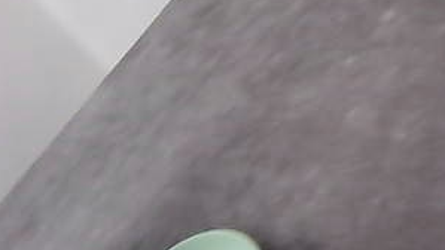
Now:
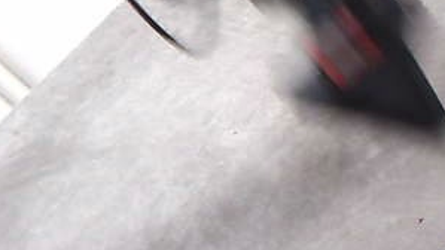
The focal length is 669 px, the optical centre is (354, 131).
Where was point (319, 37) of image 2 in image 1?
moved
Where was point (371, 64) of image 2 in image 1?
moved
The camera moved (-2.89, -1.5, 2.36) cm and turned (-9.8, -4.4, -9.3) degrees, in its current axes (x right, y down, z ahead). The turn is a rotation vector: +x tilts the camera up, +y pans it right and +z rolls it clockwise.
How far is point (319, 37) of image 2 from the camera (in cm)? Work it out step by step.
In image 1: it moved, so can't triangulate
Depth ≈ 26.6 cm
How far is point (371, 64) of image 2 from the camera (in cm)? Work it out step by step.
In image 1: it moved, so can't triangulate
Depth ≈ 27.0 cm
